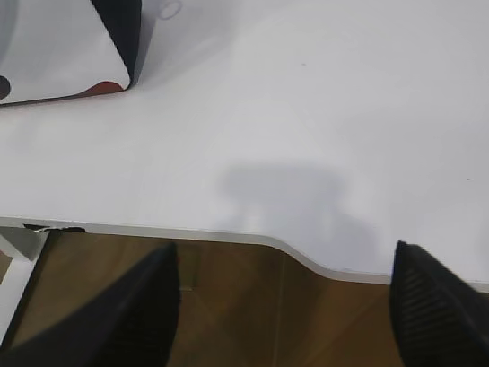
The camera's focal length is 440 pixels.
Query: Does the bag at (x=70, y=35) appear on the left or right relative to the tool tip?
Result: left
Query: What distance separates the bag at (x=70, y=35) from the camera, in centimetres? Round it.
Result: approx. 37 cm
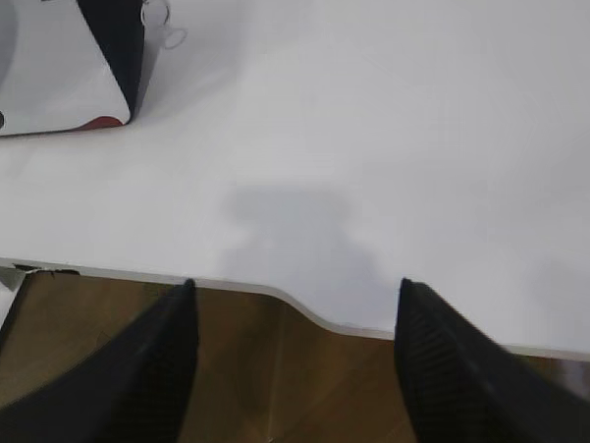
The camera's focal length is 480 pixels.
Query: Does the bag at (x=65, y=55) appear on the left or right relative to the tool tip?
Result: left
Query: What distance separates the bag from the camera, in centimetres? Round it.
Result: approx. 38 cm
